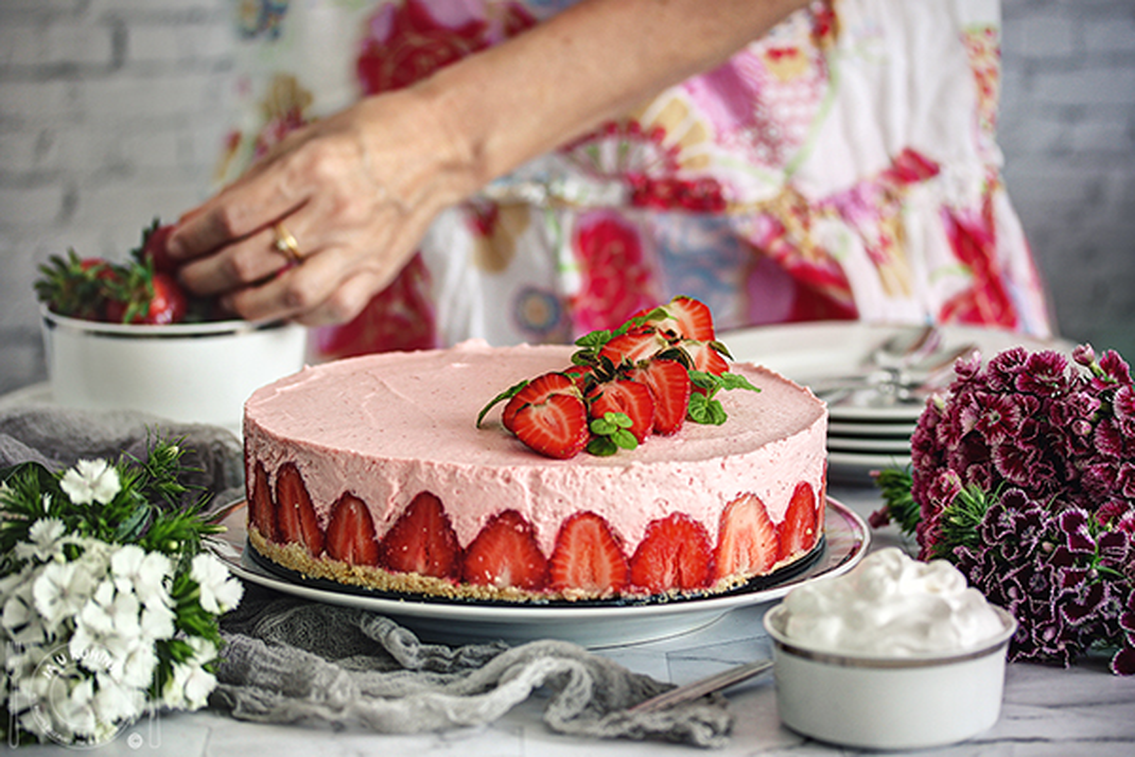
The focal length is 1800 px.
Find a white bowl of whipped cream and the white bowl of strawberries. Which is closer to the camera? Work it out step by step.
White bowl of whipped cream: at (890, 655), depth ≈ 62.4 cm
White bowl of strawberries: at (154, 341), depth ≈ 94.7 cm
Comparison: 62.4 < 94.7
Answer: white bowl of whipped cream
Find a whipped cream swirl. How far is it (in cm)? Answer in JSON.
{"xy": [890, 610], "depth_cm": 63.6}
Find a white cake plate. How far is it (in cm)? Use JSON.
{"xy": [557, 617], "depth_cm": 68.9}
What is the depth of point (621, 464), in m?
0.706
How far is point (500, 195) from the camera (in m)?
1.203
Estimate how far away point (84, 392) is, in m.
0.968
